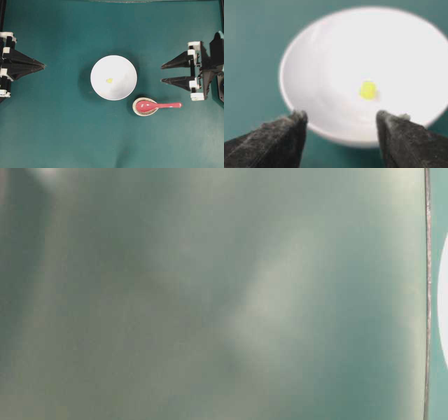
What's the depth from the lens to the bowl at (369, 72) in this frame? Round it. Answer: Approximately 40 cm
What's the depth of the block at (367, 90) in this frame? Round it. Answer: Approximately 38 cm
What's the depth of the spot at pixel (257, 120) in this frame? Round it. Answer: Approximately 39 cm
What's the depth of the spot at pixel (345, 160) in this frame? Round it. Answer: Approximately 36 cm
